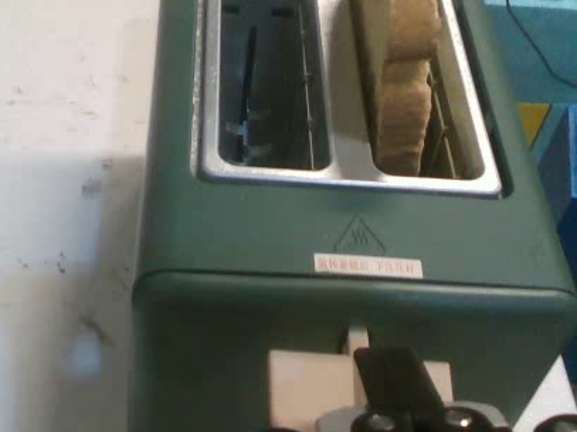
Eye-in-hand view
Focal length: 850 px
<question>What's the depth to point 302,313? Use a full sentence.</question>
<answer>The camera sees point 302,313 at a depth of 23.1 cm.</answer>
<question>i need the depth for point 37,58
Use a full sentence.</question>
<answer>The range from the camera to point 37,58 is 51.8 cm.</answer>
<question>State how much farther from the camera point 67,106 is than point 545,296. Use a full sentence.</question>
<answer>Behind point 545,296, at a greater camera distance, sits point 67,106, by 25.2 cm.</answer>
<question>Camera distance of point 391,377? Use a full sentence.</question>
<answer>Along the camera's viewing axis, point 391,377 is 16.5 cm out.</answer>
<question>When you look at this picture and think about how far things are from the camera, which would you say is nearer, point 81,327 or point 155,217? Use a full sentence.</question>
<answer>Of the two, point 81,327 and point 155,217, the one nearest the camera is point 155,217.</answer>
